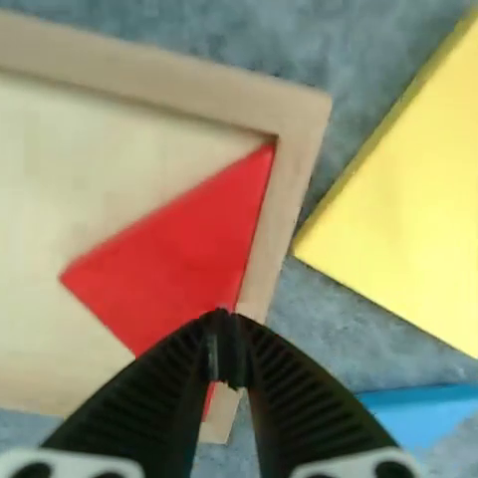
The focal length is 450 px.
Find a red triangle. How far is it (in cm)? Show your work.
Location: (176, 259)
Endpoints: (162, 206), (223, 305)
Size in pixels = √((223 - 162)² + (305 - 206)²) = 116 px
Real size ≈ 3.3 cm
Distance = focal length · real size / size in pixels = 450 · 3.3 / 116 = 12.8 cm
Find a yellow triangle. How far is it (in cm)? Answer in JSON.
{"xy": [415, 200], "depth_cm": 10.9}
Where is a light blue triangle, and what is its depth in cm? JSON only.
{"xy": [415, 413], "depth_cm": 14.8}
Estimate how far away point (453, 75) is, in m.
0.095
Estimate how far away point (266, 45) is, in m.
0.100
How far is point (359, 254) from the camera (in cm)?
11.7
